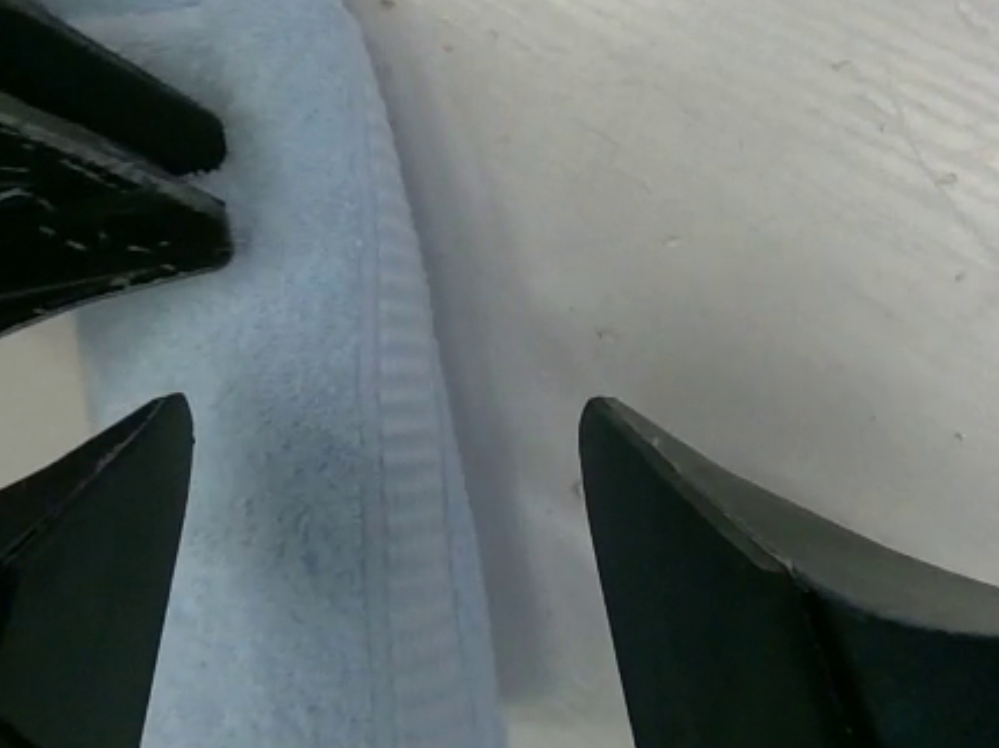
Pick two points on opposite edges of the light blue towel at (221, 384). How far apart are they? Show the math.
Actual span: about 6.9 cm
Opposite edges: (93, 405), (435, 351)
Span in the image = sqrt((435 - 93)^2 + (405 - 351)^2) = 346 px
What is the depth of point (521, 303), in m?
0.212
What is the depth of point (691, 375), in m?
0.198
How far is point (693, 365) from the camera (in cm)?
19.7
